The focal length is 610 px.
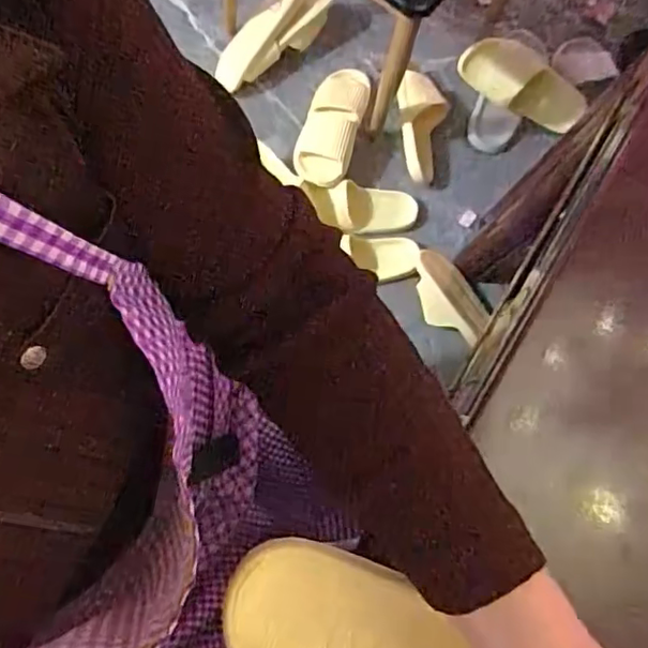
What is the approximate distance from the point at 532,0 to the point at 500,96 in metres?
0.266

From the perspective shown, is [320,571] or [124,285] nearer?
[124,285]

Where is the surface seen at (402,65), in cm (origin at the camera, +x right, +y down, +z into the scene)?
(12.7, -42.1, 97.9)

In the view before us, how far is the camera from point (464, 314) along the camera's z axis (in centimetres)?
114.7

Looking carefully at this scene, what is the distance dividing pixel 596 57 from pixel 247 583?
4.448 feet

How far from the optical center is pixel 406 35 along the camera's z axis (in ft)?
2.996

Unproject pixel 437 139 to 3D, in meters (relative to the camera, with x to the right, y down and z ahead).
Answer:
(0.230, -0.378, 1.250)

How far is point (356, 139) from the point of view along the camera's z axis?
123.5 cm

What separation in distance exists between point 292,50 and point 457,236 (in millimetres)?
516

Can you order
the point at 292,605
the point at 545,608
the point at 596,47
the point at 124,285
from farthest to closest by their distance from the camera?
the point at 596,47 → the point at 292,605 → the point at 545,608 → the point at 124,285

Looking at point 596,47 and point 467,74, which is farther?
point 596,47

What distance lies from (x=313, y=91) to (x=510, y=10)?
18.19 inches

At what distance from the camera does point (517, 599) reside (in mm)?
263

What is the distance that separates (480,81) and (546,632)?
1131 millimetres

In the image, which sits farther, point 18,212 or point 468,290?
point 468,290

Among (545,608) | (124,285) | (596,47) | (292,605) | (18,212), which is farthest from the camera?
(596,47)

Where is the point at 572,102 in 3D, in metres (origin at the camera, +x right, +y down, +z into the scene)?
(0.460, -0.417, 1.164)

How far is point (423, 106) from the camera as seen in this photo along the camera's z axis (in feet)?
3.939

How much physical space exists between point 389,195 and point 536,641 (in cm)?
103.1

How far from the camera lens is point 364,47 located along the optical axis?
130.2 cm

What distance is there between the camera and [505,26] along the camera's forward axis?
131.3 cm

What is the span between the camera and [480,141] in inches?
49.64

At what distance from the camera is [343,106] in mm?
1205
